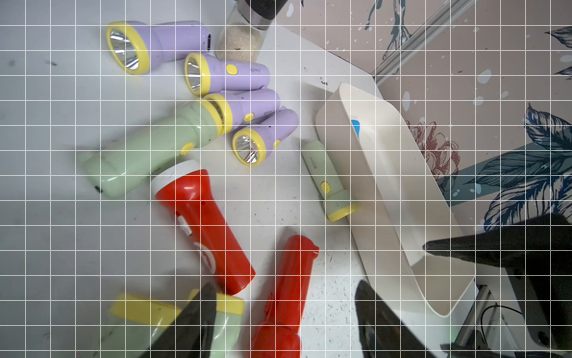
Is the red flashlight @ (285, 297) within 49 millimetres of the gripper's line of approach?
no
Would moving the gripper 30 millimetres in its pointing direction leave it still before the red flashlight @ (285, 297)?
yes
